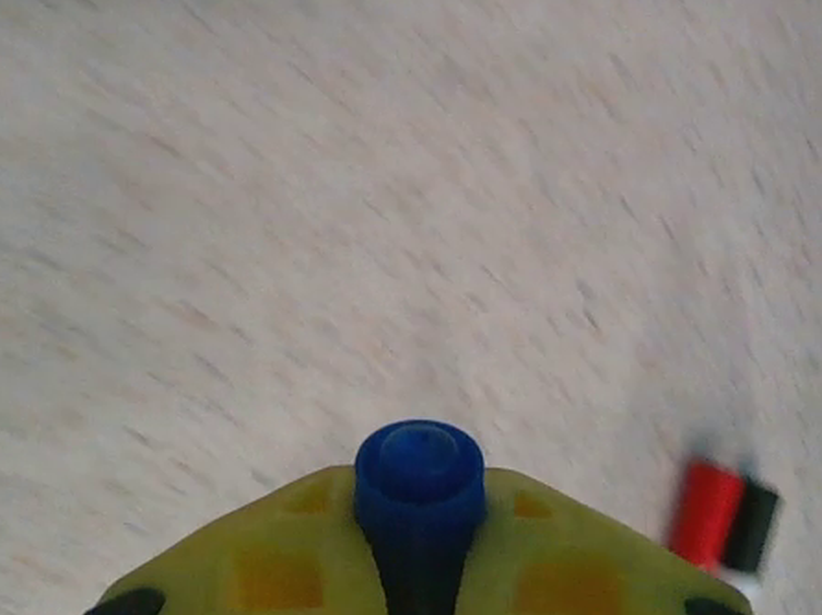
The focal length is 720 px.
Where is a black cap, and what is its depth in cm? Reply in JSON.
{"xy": [749, 534], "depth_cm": 24.7}
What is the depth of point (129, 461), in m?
0.18
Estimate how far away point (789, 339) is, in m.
0.26
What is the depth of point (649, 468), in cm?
24.2
